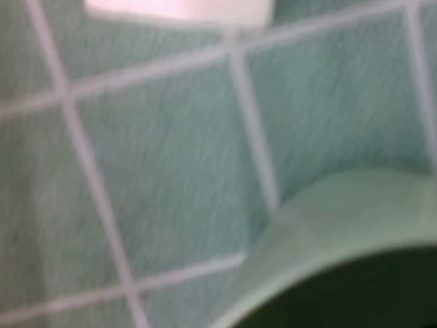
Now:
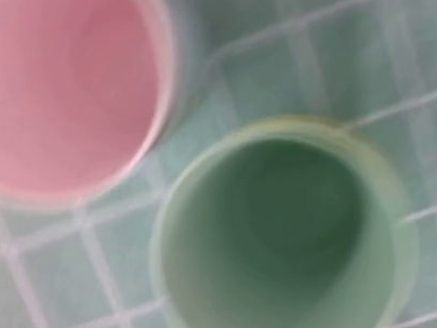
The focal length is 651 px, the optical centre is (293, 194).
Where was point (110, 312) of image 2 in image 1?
out of view
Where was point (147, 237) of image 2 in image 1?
out of view
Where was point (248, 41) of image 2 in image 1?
out of view
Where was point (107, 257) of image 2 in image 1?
out of view
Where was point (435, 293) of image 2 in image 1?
out of view
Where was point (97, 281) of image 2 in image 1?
out of view
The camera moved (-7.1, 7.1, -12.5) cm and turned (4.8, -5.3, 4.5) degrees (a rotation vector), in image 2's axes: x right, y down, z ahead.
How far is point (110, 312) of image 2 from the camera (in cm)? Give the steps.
Same point in image 1: out of view, so can't triangulate
Estimated depth ≈ 33.3 cm
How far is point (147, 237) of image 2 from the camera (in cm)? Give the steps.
Same point in image 1: out of view, so can't triangulate
Estimated depth ≈ 32.2 cm
